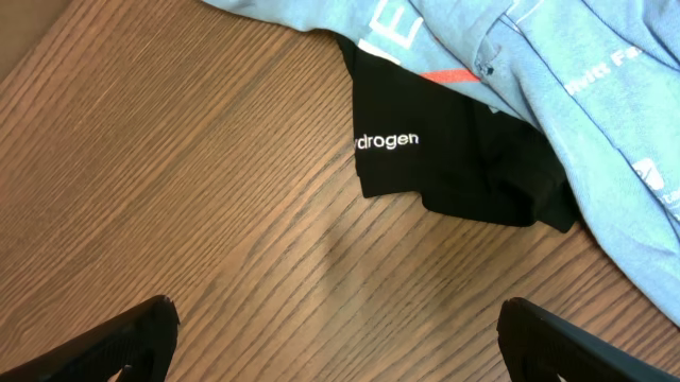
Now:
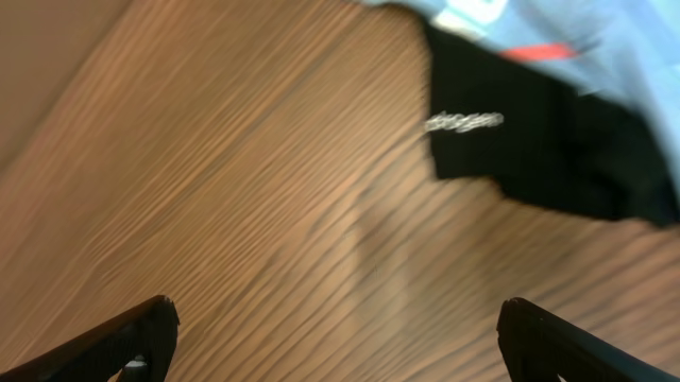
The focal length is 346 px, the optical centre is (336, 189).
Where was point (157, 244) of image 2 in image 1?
[88, 279]
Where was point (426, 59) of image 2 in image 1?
[350, 83]
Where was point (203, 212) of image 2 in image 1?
[137, 242]
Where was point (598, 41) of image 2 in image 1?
[496, 67]
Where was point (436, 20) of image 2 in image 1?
[358, 46]
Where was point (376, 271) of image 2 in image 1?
[316, 288]
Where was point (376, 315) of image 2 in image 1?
[319, 333]
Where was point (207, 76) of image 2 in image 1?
[137, 102]
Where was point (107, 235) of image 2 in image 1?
[30, 273]
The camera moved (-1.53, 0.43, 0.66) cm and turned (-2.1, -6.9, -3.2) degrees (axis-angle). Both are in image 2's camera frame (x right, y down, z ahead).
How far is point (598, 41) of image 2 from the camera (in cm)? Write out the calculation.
Same point in image 1: (496, 67)
Lens distortion: small
With the camera's turn undone = (496, 67) rotated by (2.1, 6.9, 3.2) degrees = (560, 55)
Shift in x = 560 − 598 = -38 px
Pixels from centre = 560 − 336 = 224 px
Depth = (focal length × move right − pixels from centre × move ahead) ÷ shift = (346 × (-1.53) − 224 × 0.66) ÷ (-38) = (-529.38 − 147.84) ÷ (-38) = -677.22 ÷ (-38) = 17.8 cm
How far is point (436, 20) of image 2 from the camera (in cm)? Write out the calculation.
Same point in image 1: (358, 46)
Lens distortion: small
With the camera's turn undone = (358, 46) rotated by (2.1, 6.9, 3.2) degrees = (410, 31)
Shift in x = 410 − 436 = -26 px
Pixels from centre = 410 − 336 = 74 px
Depth = (focal length × move right − pixels from centre × move ahead) ÷ shift = (346 × (-1.53) − 74 × 0.66) ÷ (-26) = (-529.38 − 48.84) ÷ (-26) = -578.22 ÷ (-26) = 22.2 cm
